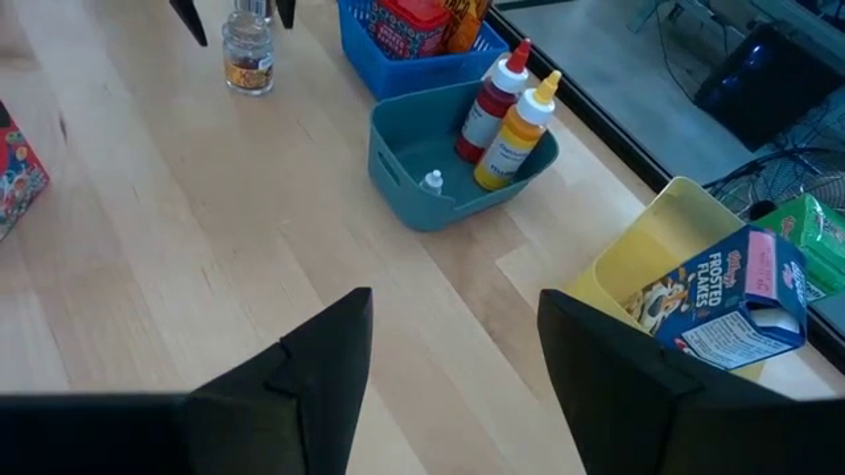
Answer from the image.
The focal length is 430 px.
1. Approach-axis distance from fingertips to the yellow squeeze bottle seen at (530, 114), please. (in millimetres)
249 mm
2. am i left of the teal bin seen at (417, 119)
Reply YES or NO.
NO
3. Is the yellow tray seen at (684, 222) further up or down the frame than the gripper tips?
Up
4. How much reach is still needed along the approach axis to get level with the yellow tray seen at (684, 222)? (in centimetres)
28.3 cm
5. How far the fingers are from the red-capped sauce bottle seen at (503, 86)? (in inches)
11.1 in
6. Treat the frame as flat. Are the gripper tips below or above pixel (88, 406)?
Above
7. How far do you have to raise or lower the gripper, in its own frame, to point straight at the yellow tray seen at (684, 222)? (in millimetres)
Down 74 mm
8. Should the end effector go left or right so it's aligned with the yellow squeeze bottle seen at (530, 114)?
Right
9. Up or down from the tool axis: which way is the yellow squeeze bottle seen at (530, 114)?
Up
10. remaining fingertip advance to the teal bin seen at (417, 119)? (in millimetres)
292 mm
